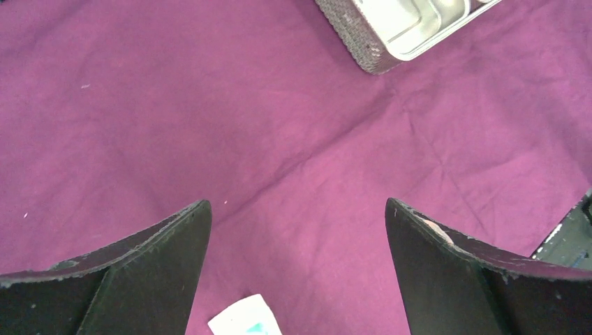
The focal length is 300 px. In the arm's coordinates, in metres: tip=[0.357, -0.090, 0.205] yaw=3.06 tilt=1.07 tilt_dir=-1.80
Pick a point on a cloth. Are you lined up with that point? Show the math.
Cloth: at (181, 101)
Going straight down, the gripper lands at: (255, 213)
Error right in the image ≈ -0.082 m
Error up in the image ≈ 0.120 m
Image right, in the arm's axes = (cos(yaw), sin(yaw)) = (cos(3.06), sin(3.06)) = (-0.997, 0.082)
Image up, in the arm's axes = (-sin(yaw), cos(yaw)) = (-0.082, -0.997)
Move = error right * image right + error up * image up = -0.082 * (-0.997, 0.082) + 0.120 * (-0.082, -0.997) = (0.072, -0.126) m
Target = tip + move = (0.357, -0.090) + (0.072, -0.126) = (0.429, -0.216) m
Length of the move = sqrt(0.072^2 + (-0.126)^2) = 0.145 m
Lined up (within 0.02 m)? 0.145 >= 0.02, so no
